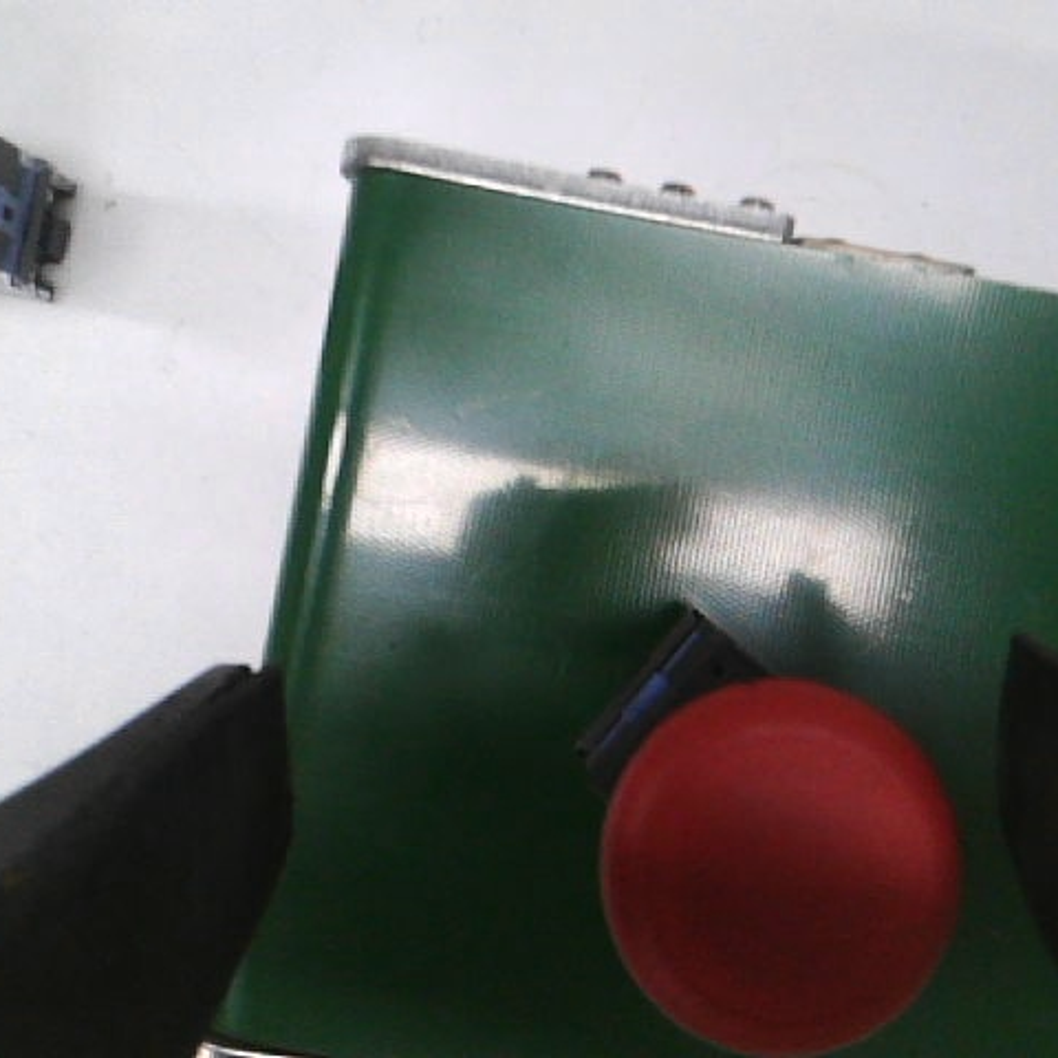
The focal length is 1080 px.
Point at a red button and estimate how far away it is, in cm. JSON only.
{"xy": [783, 862], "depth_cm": 11.1}
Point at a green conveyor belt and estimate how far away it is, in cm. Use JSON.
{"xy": [816, 486], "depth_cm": 18.9}
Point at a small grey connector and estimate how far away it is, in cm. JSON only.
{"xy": [1, 208], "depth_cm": 23.0}
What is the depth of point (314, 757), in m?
0.184
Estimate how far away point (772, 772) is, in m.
0.112
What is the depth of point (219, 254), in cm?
25.7
